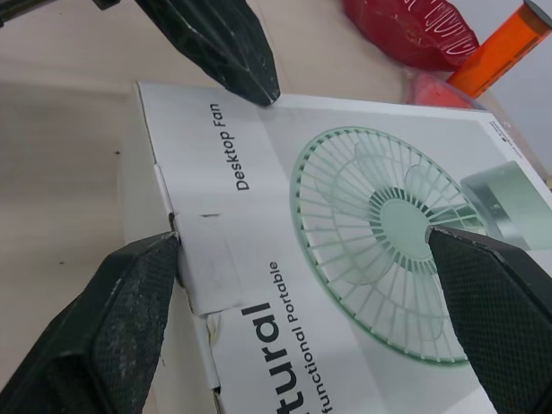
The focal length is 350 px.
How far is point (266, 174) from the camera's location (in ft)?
0.42

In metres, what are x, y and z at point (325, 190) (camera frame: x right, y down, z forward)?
(0.019, -0.006, 0.138)

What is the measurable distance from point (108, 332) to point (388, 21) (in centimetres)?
46.3

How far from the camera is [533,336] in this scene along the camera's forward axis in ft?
0.20

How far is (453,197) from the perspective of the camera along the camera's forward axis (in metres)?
0.17

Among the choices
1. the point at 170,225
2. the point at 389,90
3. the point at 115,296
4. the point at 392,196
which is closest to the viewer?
the point at 115,296

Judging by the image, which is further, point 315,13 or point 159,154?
point 315,13

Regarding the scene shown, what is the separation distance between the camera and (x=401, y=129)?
18.3cm

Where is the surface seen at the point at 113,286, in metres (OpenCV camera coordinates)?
(-0.031, 0.015, 0.066)

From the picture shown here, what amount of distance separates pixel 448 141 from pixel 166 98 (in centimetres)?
15.6

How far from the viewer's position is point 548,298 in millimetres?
62

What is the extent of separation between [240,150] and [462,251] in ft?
0.26

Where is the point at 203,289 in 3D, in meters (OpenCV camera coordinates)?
(-0.020, 0.023, 0.097)

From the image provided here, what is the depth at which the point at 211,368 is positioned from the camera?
0.285 ft

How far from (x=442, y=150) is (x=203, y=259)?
0.491 ft

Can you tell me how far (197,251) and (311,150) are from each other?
0.07 metres

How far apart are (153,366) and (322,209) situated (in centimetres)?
7.8

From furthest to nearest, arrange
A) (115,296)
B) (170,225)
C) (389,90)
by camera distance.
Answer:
(389,90)
(170,225)
(115,296)

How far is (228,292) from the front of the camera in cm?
9.9

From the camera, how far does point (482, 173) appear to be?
0.653ft

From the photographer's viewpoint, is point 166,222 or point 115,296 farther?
point 166,222

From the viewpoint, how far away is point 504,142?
0.773 feet

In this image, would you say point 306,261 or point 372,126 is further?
point 372,126
